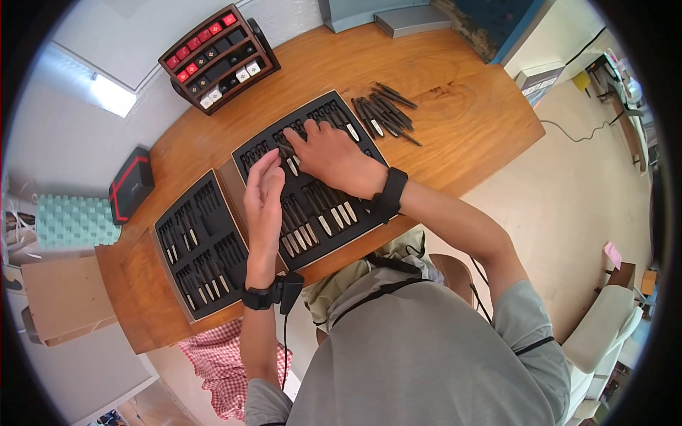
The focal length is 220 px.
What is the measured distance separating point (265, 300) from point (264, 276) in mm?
37

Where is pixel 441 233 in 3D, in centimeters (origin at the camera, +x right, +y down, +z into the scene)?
(13.5, 1.9, 24.9)

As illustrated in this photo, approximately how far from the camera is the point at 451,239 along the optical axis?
0.24 metres

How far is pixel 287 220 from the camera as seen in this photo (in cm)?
35.2

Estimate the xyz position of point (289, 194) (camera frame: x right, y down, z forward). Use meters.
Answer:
(-0.071, -0.038, 0.352)

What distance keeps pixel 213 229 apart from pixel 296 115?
10.23 inches

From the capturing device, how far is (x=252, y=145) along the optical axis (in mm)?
358

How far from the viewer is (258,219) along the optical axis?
260 mm

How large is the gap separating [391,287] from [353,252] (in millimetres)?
179

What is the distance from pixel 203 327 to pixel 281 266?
271mm

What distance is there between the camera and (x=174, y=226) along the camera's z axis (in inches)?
14.83

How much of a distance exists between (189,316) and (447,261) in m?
0.74

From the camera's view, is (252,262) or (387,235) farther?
(387,235)

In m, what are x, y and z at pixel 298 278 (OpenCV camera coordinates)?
(-0.051, 0.089, 0.310)

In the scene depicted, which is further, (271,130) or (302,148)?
(271,130)

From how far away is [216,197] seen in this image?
0.37 meters

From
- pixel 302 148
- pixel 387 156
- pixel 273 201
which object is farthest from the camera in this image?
pixel 387 156

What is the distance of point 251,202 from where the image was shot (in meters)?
0.26

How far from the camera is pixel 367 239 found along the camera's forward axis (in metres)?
0.35

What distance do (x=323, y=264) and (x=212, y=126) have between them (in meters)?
0.37

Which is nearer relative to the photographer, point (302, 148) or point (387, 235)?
point (302, 148)

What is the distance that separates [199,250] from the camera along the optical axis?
0.37m

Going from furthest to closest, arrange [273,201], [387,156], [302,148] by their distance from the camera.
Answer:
[387,156]
[302,148]
[273,201]
